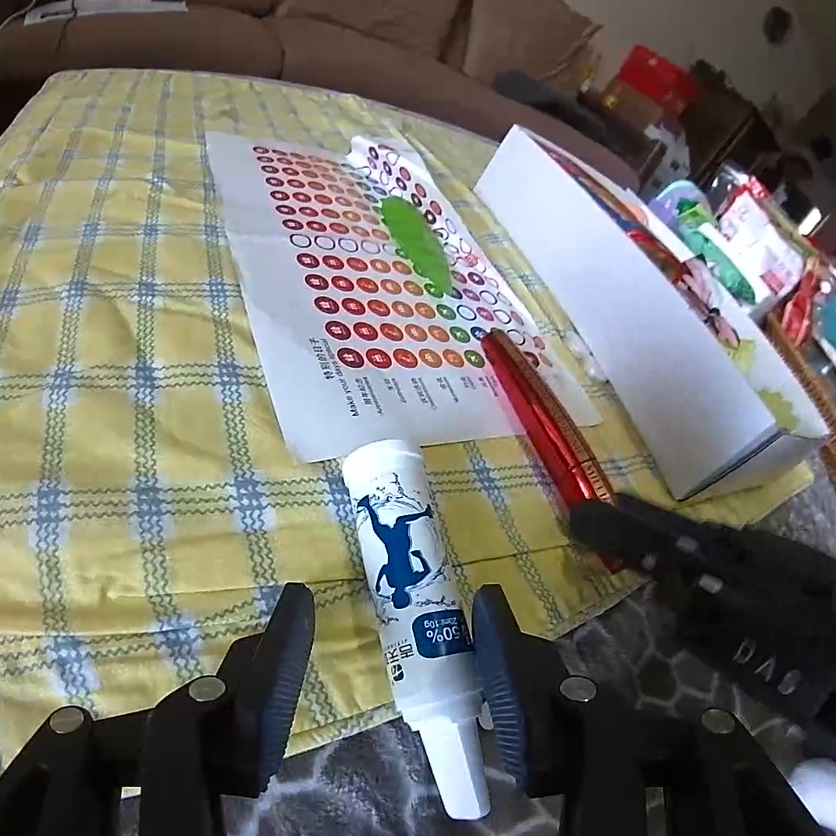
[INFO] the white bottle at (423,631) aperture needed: 21mm
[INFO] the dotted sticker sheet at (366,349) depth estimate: 187mm
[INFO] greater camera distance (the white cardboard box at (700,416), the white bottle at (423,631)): the white cardboard box
